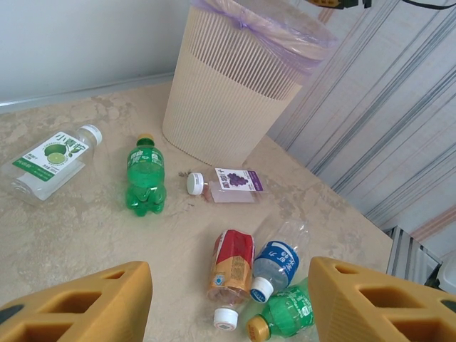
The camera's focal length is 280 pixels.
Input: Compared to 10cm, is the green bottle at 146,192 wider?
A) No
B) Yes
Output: A
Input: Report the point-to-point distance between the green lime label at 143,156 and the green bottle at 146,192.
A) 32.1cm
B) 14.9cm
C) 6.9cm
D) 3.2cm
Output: C
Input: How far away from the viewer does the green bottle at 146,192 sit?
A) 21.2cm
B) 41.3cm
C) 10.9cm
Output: B
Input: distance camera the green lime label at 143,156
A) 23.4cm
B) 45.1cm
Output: B
